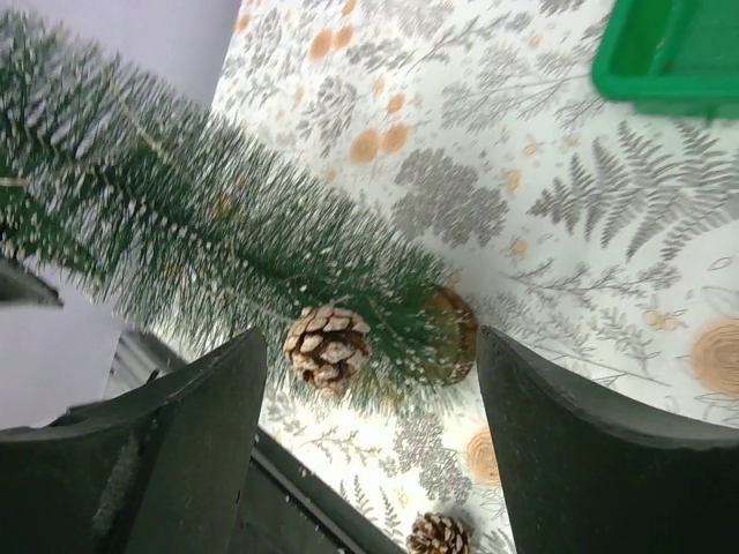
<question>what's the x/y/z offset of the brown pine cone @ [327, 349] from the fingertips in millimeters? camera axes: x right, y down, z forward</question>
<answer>-18, 9, 45</answer>
